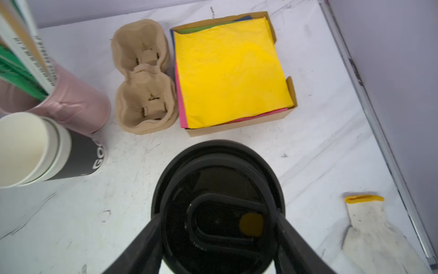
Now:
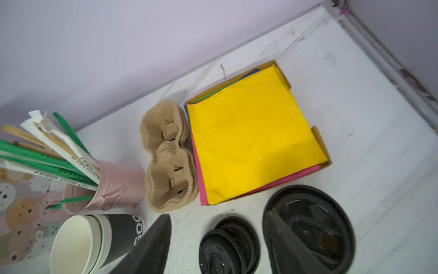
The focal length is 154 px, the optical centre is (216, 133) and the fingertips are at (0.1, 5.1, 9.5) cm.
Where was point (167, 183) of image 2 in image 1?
[139, 110]
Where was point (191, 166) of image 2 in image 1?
[172, 93]
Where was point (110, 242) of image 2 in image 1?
[67, 153]
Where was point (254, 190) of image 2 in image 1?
[232, 121]
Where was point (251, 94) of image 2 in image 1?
[241, 38]
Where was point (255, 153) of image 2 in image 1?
[237, 91]
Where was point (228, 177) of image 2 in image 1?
[209, 107]
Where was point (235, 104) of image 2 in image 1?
[224, 43]
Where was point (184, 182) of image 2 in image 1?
[159, 112]
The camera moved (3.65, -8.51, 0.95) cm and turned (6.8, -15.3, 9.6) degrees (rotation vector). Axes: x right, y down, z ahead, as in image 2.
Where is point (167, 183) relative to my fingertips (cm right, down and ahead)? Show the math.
Match in image 1: (139, 110)
Lens distortion: small, but non-square pixels can throw off triangulation
Depth by eye: about 32.8 cm
Right of the camera: about -10.5 cm
Down from the camera: about 9.9 cm
From the fingertips = (right, down, depth) - fingertips = (-10.5, 9.9, 32.8) - (0.1, 5.1, 9.5) = (-10.6, 4.8, 23.3) cm
Would closing now pinch that exact spot? no
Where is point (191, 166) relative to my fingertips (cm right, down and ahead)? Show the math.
Match in image 1: (172, 93)
Lens distortion: small, but non-square pixels can throw off triangulation
Depth by eye: about 29.2 cm
Right of the camera: about -4.7 cm
Down from the camera: about 5.8 cm
From the fingertips = (right, down, depth) - fingertips = (-4.7, 5.8, 29.2) - (0.1, 5.1, 9.5) = (-4.8, 0.7, 19.7) cm
Would closing now pinch that exact spot? no
